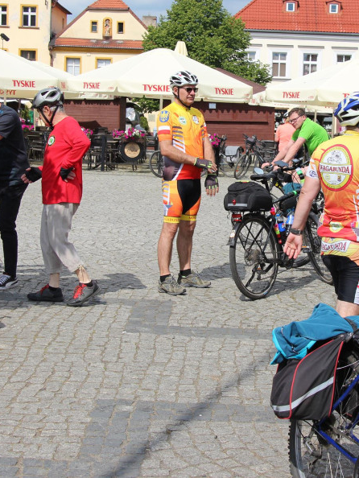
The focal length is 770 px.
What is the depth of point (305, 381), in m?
3.014
